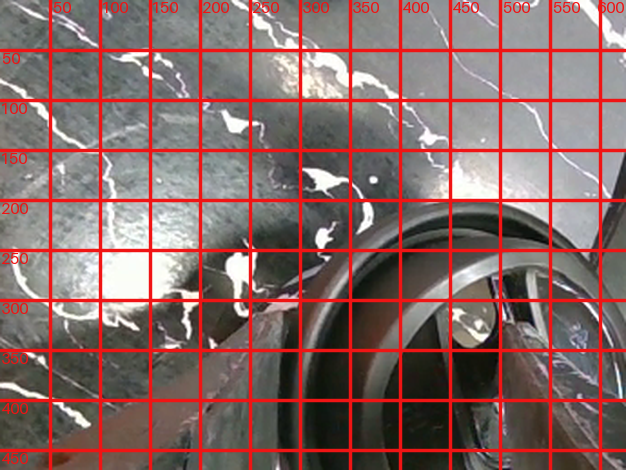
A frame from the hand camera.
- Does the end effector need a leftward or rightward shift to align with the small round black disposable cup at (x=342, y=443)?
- Left
